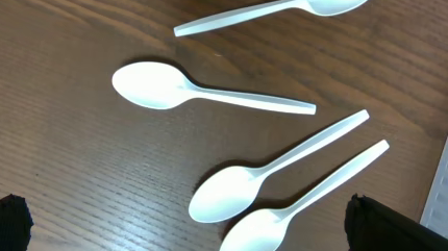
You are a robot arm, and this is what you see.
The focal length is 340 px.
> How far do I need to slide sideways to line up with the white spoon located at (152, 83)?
From here, 2.5cm left.
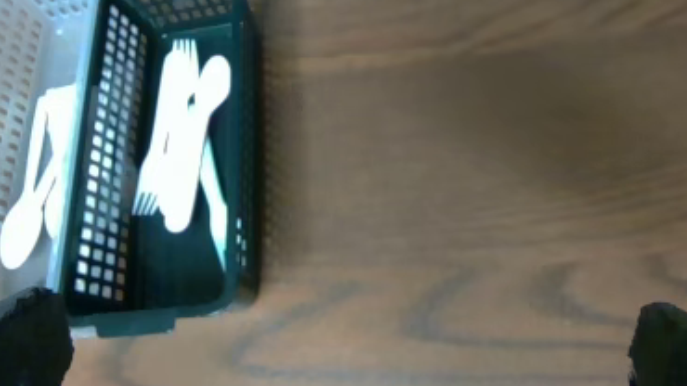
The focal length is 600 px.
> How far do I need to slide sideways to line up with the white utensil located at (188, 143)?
From here, 13.5cm left.
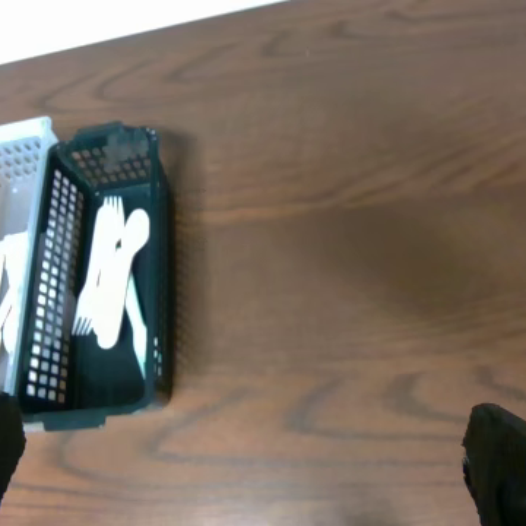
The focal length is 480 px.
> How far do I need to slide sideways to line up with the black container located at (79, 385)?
From here, 16.5cm left.
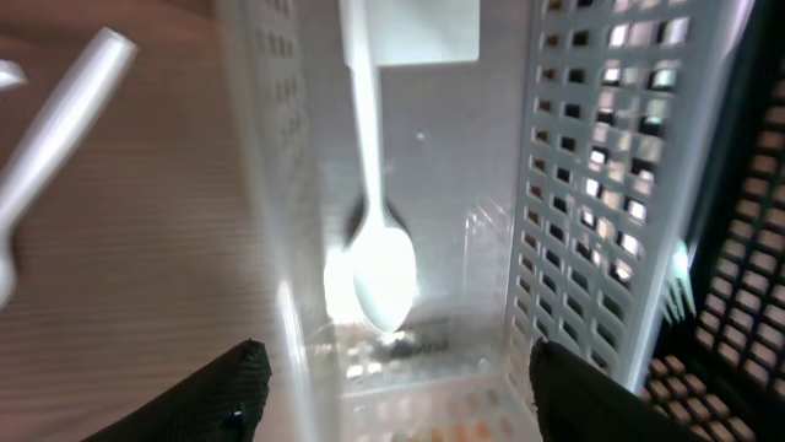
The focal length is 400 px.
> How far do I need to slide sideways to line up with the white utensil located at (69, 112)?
From here, 13.3cm left.
